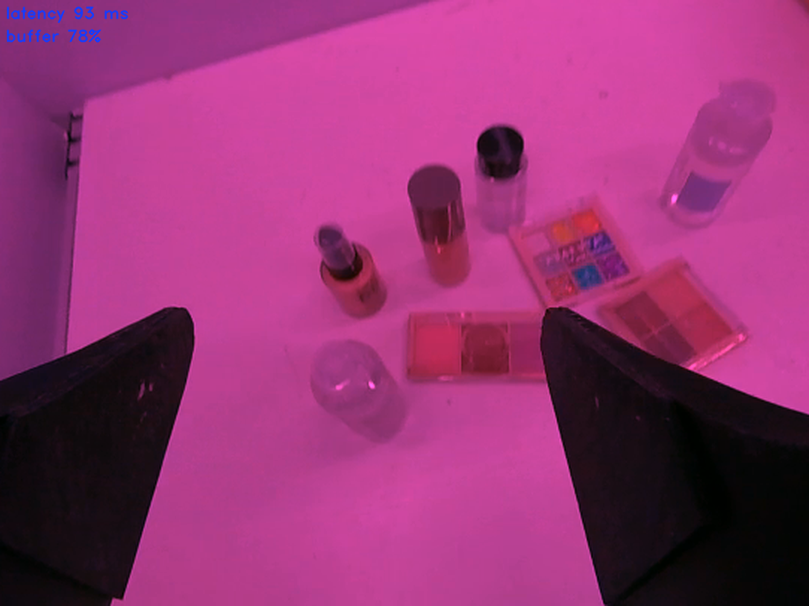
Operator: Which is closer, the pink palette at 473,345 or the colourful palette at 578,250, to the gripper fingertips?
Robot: pink palette
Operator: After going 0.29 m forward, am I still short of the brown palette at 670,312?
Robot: no
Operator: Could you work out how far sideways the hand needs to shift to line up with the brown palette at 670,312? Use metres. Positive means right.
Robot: 0.192
